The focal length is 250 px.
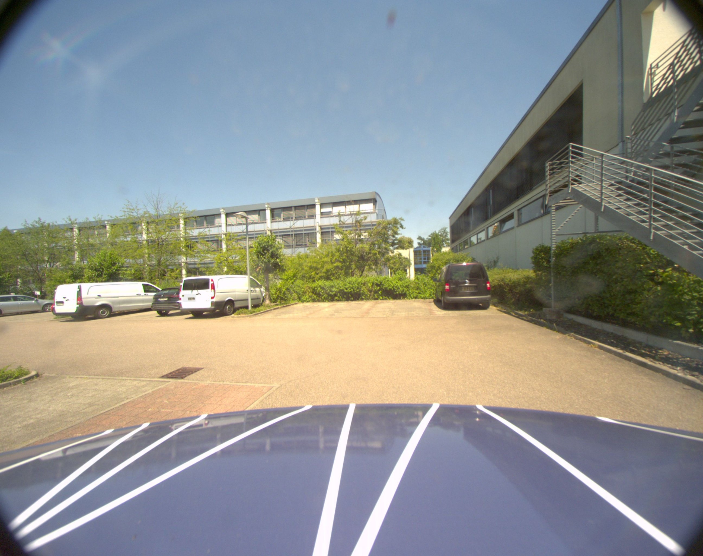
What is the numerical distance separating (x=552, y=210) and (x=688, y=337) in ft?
13.3

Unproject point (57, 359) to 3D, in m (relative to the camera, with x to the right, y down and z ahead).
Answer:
(-7.65, 2.02, 6.40)

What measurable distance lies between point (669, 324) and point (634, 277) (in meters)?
0.82

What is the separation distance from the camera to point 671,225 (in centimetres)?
424

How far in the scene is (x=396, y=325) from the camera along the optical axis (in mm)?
8083

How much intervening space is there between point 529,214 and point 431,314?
361 inches

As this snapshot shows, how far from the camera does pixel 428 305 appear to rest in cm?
1247

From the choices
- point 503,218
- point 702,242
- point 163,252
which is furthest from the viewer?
point 163,252

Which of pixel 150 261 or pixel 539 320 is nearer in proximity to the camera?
pixel 539 320

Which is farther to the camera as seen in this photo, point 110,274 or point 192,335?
point 110,274

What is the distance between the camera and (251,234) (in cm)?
2895

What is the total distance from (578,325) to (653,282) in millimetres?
2038

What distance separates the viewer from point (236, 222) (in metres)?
28.5

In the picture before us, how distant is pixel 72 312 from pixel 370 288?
1490cm

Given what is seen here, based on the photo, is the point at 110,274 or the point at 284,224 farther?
the point at 284,224

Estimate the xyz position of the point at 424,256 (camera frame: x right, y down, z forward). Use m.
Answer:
(20.23, -6.92, 70.10)

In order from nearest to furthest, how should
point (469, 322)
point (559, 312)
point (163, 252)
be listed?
1. point (559, 312)
2. point (469, 322)
3. point (163, 252)

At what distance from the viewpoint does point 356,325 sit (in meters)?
8.25

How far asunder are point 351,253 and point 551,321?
1005 cm

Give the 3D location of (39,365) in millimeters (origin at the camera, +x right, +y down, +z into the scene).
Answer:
(-7475, 2020, 5880)

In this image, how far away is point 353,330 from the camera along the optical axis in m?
7.65

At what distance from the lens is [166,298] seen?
12.0m

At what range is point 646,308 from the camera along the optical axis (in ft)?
13.2
